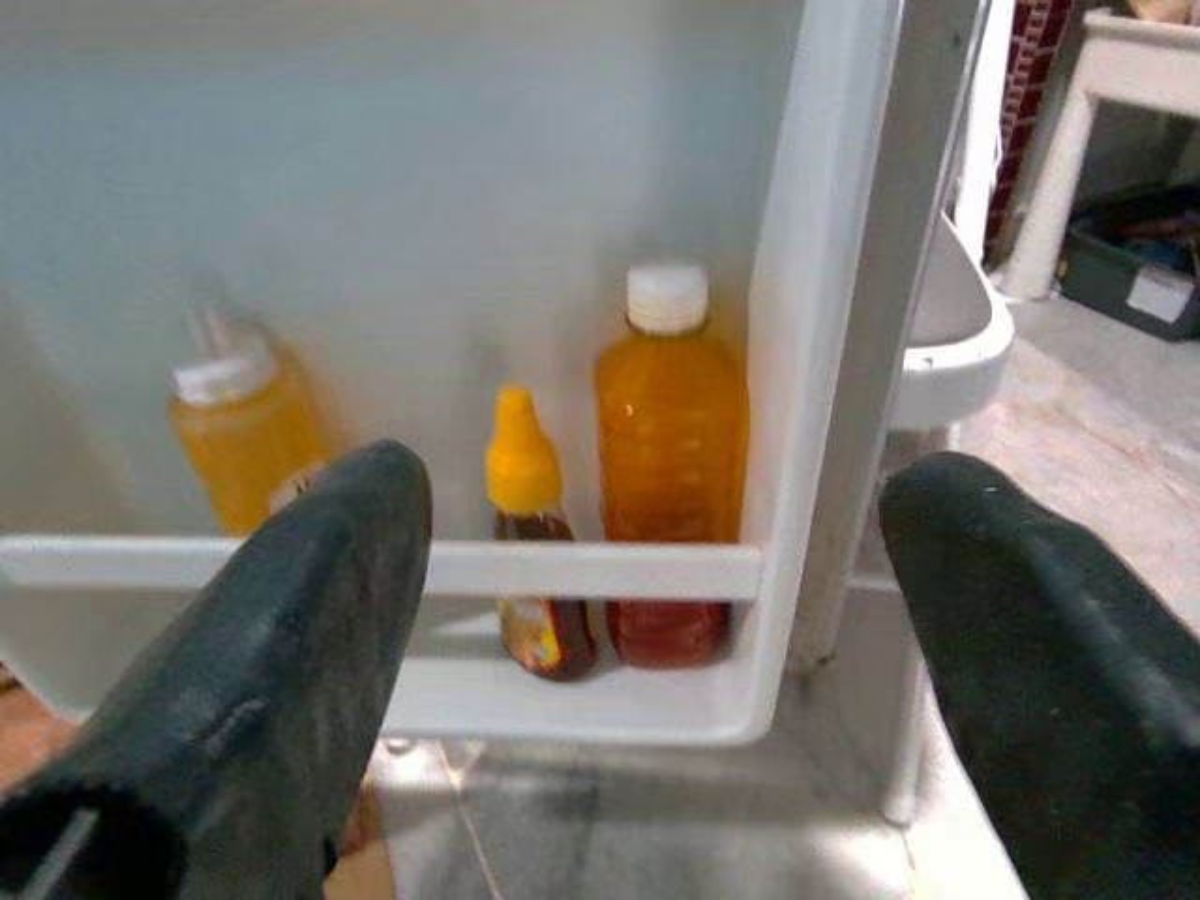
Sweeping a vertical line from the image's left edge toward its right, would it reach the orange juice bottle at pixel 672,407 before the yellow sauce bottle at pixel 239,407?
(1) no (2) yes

(1)

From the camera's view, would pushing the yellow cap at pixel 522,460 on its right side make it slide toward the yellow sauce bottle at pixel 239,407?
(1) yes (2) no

(1)

